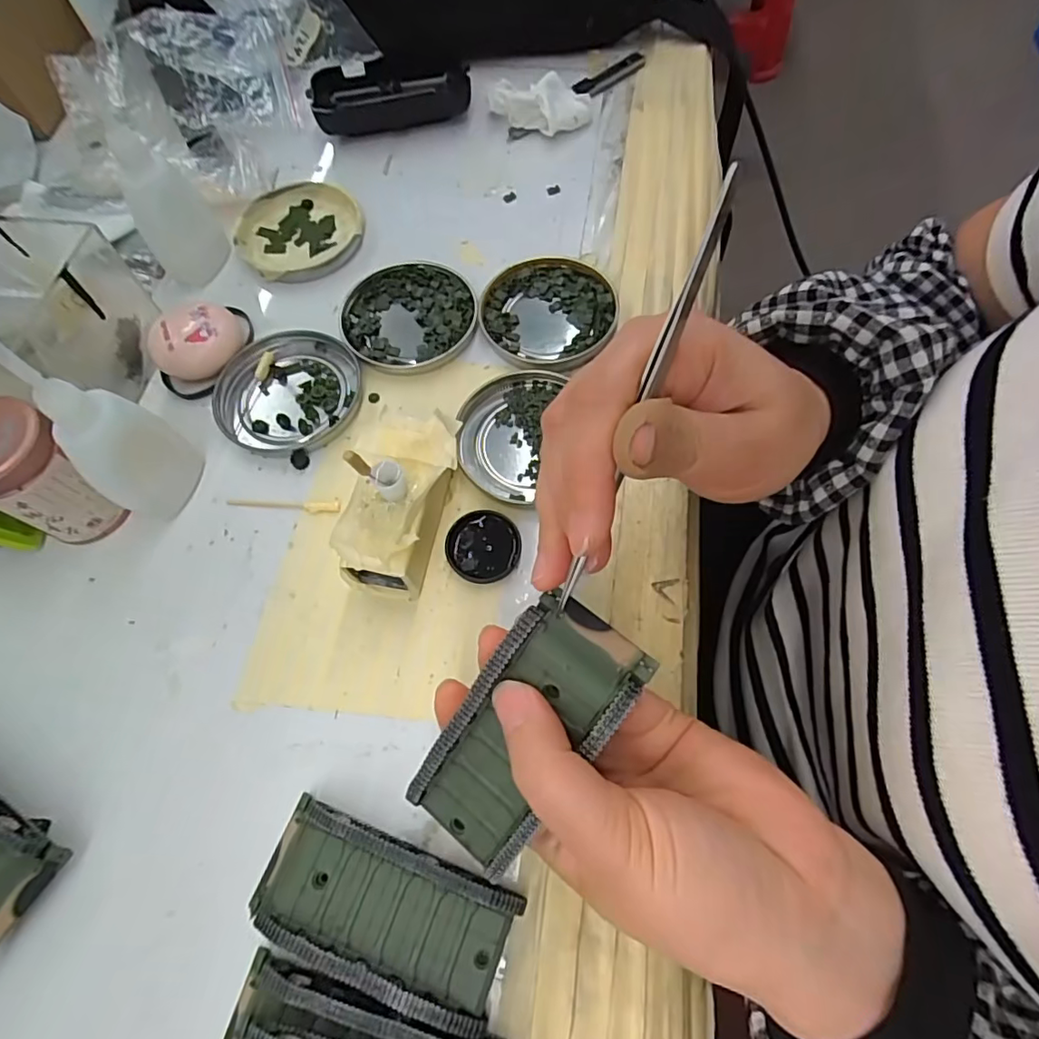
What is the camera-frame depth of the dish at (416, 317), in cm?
33.3
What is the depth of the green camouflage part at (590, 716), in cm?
18.7
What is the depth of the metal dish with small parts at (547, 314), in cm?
33.0
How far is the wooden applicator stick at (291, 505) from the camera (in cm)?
28.9
